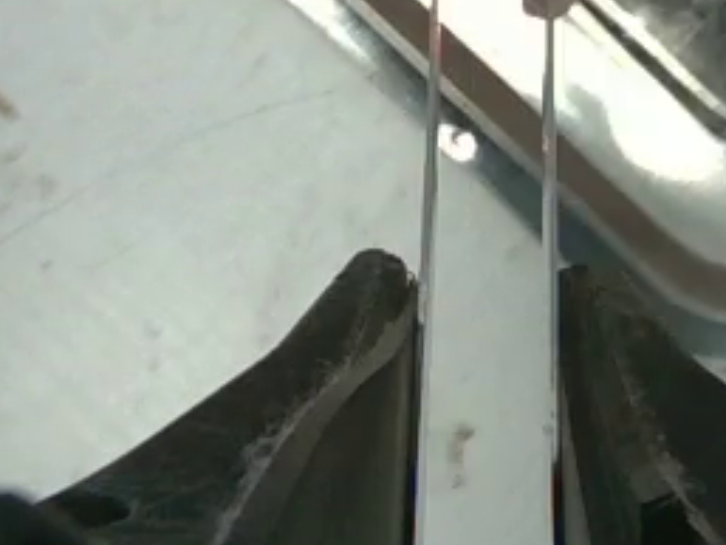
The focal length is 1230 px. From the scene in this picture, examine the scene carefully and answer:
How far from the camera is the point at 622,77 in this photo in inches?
10.02

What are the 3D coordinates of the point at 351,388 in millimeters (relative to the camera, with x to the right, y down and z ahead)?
(-1, 9, 101)

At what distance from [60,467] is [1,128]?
0.075m

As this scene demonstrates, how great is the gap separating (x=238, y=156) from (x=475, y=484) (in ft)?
0.286

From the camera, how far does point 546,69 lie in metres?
0.255

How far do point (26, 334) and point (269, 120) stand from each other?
0.071 meters

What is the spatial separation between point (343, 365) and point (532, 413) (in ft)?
0.543

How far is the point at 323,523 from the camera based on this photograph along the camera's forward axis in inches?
3.28

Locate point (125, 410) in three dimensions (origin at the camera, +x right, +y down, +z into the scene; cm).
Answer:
(-5.0, 2.9, 27.9)

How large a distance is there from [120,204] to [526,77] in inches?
3.64

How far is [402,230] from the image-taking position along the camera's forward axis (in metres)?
0.266

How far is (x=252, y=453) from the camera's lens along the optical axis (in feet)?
0.291

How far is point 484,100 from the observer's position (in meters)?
0.259

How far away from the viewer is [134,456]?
0.296 ft

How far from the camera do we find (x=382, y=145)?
0.868ft

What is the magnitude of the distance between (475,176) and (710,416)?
0.566ft

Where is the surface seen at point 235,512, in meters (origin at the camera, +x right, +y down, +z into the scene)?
(-0.007, 0.014, 0.076)

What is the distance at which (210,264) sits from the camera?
27.3 cm
